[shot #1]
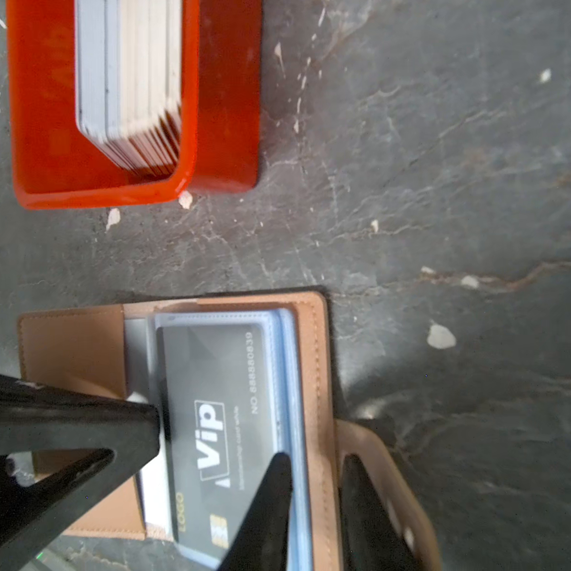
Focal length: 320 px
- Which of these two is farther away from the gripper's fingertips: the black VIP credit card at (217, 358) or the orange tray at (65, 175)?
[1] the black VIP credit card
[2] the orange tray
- [2]
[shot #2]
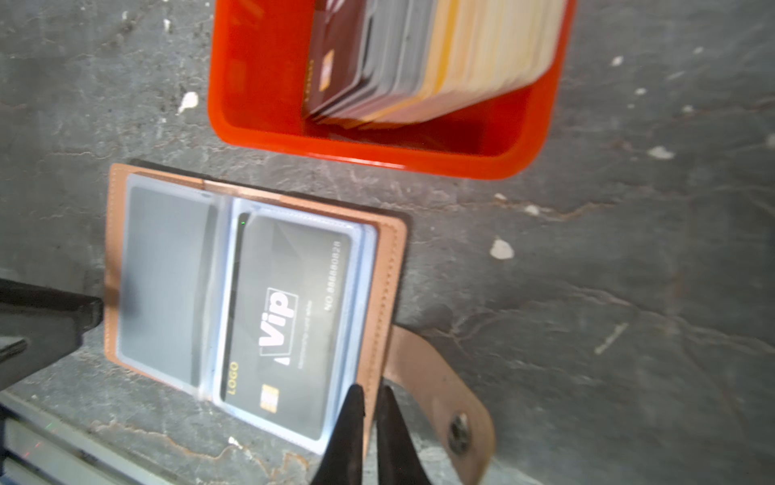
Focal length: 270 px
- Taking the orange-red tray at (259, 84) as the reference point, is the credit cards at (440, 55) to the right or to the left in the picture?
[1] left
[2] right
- [2]
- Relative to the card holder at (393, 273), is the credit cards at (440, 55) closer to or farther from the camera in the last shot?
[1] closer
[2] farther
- [1]
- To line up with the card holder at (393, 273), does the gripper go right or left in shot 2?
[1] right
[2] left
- [1]
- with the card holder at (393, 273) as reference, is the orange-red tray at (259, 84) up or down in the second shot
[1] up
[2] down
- [1]
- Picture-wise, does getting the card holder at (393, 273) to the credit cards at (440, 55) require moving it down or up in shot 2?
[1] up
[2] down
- [1]
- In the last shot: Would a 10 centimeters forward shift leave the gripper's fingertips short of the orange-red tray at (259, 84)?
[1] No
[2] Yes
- [1]
